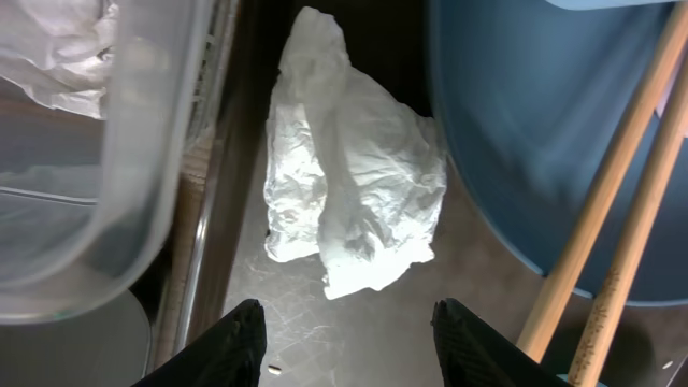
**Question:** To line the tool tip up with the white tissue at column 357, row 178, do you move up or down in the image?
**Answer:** Up.

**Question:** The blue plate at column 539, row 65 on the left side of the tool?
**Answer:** No.

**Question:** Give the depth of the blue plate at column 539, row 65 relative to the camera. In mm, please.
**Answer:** About 143 millimeters.

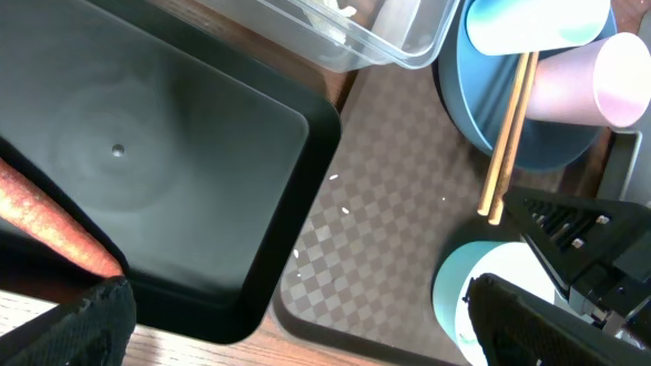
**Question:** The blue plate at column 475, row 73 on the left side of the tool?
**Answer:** No.

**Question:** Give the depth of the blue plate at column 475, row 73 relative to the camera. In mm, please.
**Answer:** About 347 millimeters.

